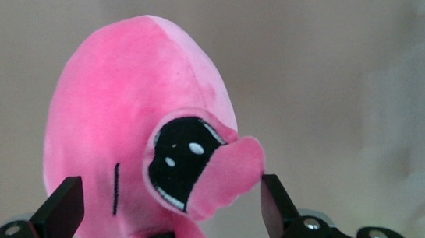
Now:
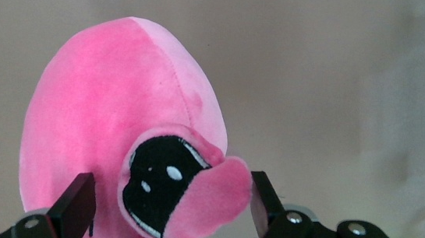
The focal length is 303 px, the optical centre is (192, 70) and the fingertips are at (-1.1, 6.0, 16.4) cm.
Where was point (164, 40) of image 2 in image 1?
[179, 35]
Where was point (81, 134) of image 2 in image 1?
[106, 119]
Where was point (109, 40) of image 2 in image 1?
[129, 35]
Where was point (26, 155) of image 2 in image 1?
[52, 142]
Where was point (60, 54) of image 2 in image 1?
[81, 49]
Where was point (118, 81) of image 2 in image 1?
[139, 71]
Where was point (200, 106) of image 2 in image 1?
[213, 96]
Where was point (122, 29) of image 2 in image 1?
[140, 25]
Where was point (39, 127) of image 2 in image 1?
[65, 115]
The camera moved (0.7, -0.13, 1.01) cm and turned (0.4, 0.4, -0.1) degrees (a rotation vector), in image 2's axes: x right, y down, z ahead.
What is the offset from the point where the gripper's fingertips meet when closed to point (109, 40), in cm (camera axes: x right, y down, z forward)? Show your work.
Match in image 1: (129, 35)
Lens distortion: small
Without the rotation = (129, 35) rotated by (-0.4, -0.4, 0.1) degrees = (127, 37)
Shift in x = 127 - 109 = 18 px
Pixels from centre = 127 - 192 = -65 px
Depth = (focal length * move right - pixels from centre * move ahead) / shift = (303 * 0.7 - (-65) * 1.01) / 18 = (212.1 - (-65.65)) / 18 = 277.75 / 18 = 15.4 cm
Right of the camera = (x - centre x) * depth / focal length = (109 - 192) * 15.4 / 303 = -4.2 cm
Down from the camera = (y - centre y) * depth / focal length = (40 - 70) * 15.4 / 303 = -1.5 cm
Offset = (right, down, depth) - fingertips = (-4.2, -1.5, 15.4) - (-1.1, 6.0, 16.4) = (-3.1, -7.5, -1.0) cm
Between the fingers? no
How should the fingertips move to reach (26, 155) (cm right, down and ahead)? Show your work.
Match in image 1: (52, 142)
Lens distortion: small
Without the rotation = (52, 142) rotated by (-0.4, -0.4, 0.1) degrees = (49, 144)
Shift in x = 49 - 26 = 23 px
Pixels from centre = 49 - 192 = -143 px
Depth = (focal length * move right - pixels from centre * move ahead) / shift = (303 * 0.7 - (-143) * 1.01) / 23 = (212.1 - (-144.43)) / 23 = 356.53 / 23 = 15.5 cm
Right of the camera = (x - centre x) * depth / focal length = (26 - 192) * 15.5 / 303 = -8.5 cm
Down from the camera = (y - centre y) * depth / focal length = (155 - 70) * 15.5 / 303 = 4.3 cm
Offset = (right, down, depth) - fingertips = (-8.5, 4.3, 15.5) - (-1.1, 6.0, 16.4) = (-7.4, -1.7, -0.9) cm
Between the fingers? no
